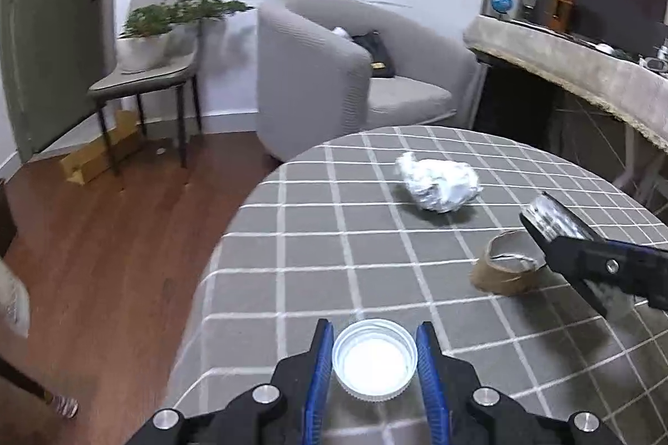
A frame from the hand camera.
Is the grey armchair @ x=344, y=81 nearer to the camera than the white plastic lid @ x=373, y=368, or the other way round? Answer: white plastic lid
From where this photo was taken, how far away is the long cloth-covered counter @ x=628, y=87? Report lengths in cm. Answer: 70.3
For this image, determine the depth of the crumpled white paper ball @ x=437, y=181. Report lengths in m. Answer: 0.228
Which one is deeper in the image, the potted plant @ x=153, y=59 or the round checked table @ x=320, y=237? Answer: potted plant
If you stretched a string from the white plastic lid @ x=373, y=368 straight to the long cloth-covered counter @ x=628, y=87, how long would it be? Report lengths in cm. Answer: 105.8
